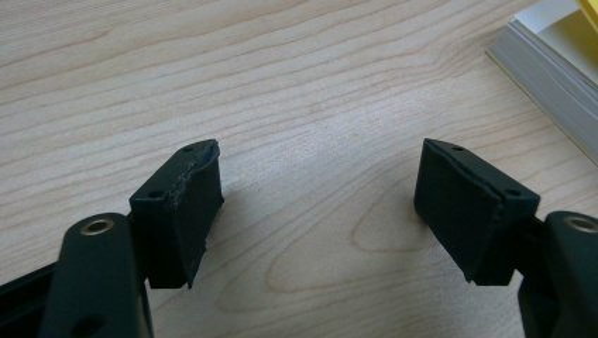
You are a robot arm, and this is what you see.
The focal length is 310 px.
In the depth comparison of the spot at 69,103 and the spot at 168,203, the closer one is the spot at 168,203.
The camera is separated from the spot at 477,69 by 13.0 cm.
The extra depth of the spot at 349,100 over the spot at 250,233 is 2.4 cm.
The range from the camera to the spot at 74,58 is 13.1 cm.
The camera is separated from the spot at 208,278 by 9.2 cm.
